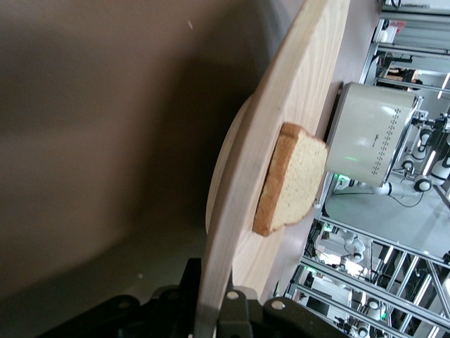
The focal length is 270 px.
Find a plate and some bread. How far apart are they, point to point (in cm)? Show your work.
Plate: at (296, 105), depth ~ 23.6 cm
Bread: at (292, 179), depth ~ 18.8 cm
Offset in the image plane ~ 6.5 cm
Depth offset = 23.6 - 18.8 = 4.8 cm
Total distance = sqrt(offset in the image plane**2 + depth offset**2) = sqrt(6.5**2 + 4.8**2) = 8.1 cm
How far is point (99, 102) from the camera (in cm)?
10.4
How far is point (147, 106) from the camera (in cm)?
12.6
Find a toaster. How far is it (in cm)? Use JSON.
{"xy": [369, 134], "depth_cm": 66.7}
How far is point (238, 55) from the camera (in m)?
0.19
